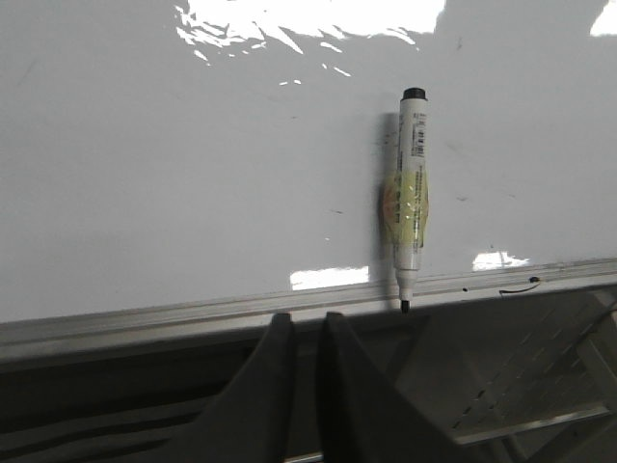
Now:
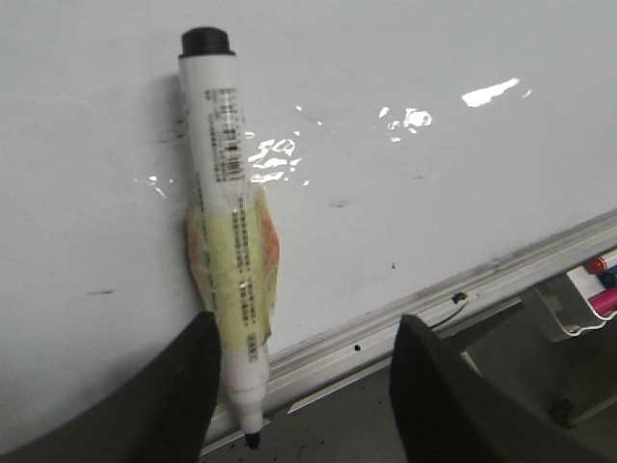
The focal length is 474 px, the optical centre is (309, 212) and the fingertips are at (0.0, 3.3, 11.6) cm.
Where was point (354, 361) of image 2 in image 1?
[462, 296]
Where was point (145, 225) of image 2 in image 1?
[362, 182]
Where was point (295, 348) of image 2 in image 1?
[427, 278]
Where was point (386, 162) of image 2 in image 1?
[492, 182]
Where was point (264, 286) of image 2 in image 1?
[424, 217]
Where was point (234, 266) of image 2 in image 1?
[412, 199]
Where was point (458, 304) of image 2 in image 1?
[533, 283]
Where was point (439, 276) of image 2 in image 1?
[521, 262]
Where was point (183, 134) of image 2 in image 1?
[388, 142]
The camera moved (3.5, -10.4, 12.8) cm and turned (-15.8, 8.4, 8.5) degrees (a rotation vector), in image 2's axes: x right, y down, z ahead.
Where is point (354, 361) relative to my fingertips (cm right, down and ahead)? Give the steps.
Match in image 1: (462, 296)
Lens distortion: small
Corrected for the turn = (462, 296) rotated by (15.8, -8.4, -8.5) degrees = (388, 146)
Parallax in y = 146 - 361 = -215 px
Pixels from centre = 146 - 212 = -66 px
Depth = (focal length * move down - pixels from centre * move ahead) / parallax = (474 * (-10.4) - (-66) * 12.8) / (-215) = (-4929.6 - (-844.8)) / (-215) = -4084.8 / (-215) = 19.0 cm
Right of the camera = (x - centre x) * depth / focal length = (354 - 309) * 19.0 / 474 = 1.8 cm
Down from the camera = (y - centre y) * depth / focal length = (361 - 212) * 19.0 / 474 = 6.0 cm
Offset = (right, down, depth) - fingertips = (1.8, 6.0, 19.0) - (0.0, 3.3, 11.6) = (1.8, 2.7, 7.4) cm
Between the fingers? no
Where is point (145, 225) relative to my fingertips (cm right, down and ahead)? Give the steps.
Match in image 1: (362, 182)
Lens distortion: small
Corrected for the turn = (362, 182) rotated by (15.8, -8.4, -8.5) degrees = (278, 43)
Parallax in y = 43 - 225 = -182 px
Pixels from centre = 43 - 212 = -169 px
Depth = (focal length * move down - pixels from centre * move ahead) / parallax = (474 * (-10.4) - (-169) * 12.8) / (-182) = (-4929.6 - (-2163.2)) / (-182) = -2766.4 / (-182) = 15.2 cm
Right of the camera = (x - centre x) * depth / focal length = (145 - 309) * 15.2 / 474 = -5.3 cm
Down from the camera = (y - centre y) * depth / focal length = (225 - 212) * 15.2 / 474 = 0.4 cm
Offset = (right, down, depth) - fingertips = (-5.3, 0.4, 15.2) - (0.0, 3.3, 11.6) = (-5.3, -2.9, 3.6) cm
Between the fingers? no
